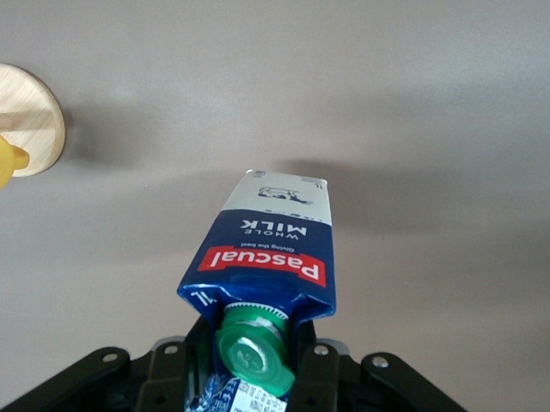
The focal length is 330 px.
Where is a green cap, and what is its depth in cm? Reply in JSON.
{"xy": [254, 350], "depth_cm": 12.9}
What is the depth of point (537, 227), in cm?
40.6
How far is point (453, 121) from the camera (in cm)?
37.5
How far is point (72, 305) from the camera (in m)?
0.474
